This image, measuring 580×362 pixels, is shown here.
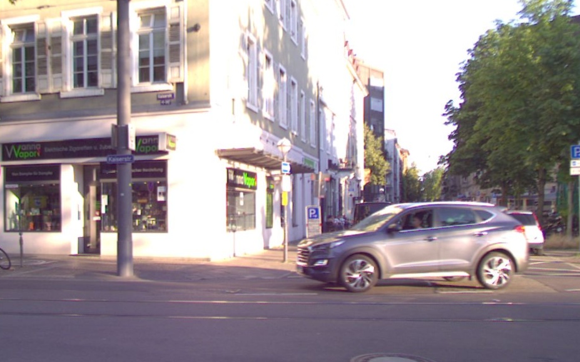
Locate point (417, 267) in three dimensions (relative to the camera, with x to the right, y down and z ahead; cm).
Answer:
(230, 156, 1179)

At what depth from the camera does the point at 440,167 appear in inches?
1926

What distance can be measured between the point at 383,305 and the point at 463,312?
1279mm

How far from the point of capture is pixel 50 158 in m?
19.5

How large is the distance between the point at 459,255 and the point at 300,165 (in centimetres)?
1428

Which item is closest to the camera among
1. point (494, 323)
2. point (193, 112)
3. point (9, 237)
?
point (494, 323)

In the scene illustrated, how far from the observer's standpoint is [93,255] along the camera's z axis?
19931 mm

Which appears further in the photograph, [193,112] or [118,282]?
[193,112]

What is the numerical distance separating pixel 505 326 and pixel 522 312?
51.5 inches

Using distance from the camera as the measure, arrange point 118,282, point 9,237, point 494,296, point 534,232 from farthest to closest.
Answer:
point 9,237 → point 118,282 → point 534,232 → point 494,296

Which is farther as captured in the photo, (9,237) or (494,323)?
(9,237)

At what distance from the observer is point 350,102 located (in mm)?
55761

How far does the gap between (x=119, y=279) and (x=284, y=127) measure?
15.2 m

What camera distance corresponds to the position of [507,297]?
453 inches

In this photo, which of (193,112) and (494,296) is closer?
(494,296)

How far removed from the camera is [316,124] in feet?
126

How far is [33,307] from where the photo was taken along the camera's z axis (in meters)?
9.58

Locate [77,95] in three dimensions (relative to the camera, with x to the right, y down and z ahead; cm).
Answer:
(-681, -265, 1943)

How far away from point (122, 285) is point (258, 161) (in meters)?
8.37

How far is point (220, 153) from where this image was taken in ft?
62.1

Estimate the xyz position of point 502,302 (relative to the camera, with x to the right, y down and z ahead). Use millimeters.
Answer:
(3454, 1965, 10733)

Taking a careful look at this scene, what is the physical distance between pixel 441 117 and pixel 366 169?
21492 mm

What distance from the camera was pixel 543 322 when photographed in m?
8.72
